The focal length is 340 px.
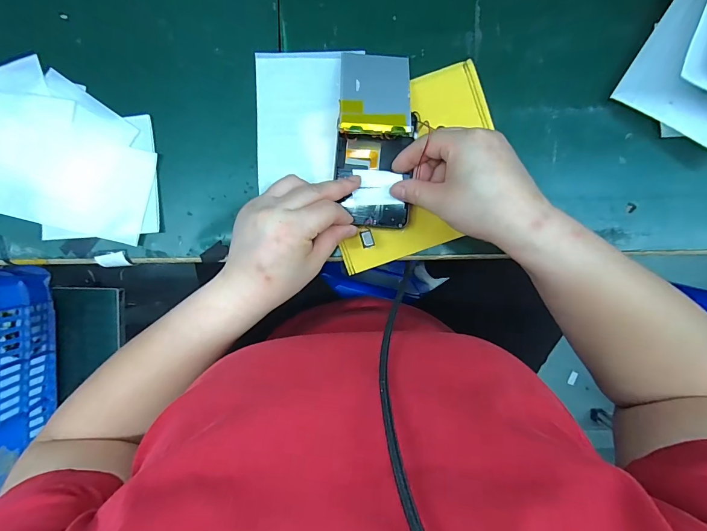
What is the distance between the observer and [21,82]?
0.321 m

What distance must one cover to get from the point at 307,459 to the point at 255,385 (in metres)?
0.065

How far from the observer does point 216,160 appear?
1.075 ft

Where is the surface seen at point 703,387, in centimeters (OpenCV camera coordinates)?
(24.6, 8.5, 24.2)

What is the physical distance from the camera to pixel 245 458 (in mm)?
182

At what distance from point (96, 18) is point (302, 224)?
0.973 ft

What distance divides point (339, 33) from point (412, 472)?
13.87 inches

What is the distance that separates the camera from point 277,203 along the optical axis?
10.59 inches

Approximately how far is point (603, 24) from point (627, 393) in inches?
12.90

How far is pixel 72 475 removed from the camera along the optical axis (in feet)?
0.734

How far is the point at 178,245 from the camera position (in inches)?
13.11

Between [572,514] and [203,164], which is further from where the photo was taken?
[203,164]

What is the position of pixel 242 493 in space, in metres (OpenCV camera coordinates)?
(-0.054, 0.111, 0.167)

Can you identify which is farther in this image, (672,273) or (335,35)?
(672,273)

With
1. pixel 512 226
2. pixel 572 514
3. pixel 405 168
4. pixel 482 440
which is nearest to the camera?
pixel 572 514

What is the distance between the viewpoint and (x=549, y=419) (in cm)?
21.0

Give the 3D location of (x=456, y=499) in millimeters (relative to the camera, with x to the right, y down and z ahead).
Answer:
(46, 105, 155)

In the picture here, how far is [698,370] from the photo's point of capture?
0.241 metres

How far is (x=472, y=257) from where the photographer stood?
1.108ft

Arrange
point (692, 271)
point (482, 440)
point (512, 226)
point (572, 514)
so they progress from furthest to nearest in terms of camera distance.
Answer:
point (692, 271)
point (512, 226)
point (482, 440)
point (572, 514)

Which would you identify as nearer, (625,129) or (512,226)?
(512,226)

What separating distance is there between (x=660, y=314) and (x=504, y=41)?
267 millimetres

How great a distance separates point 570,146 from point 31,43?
0.517 metres
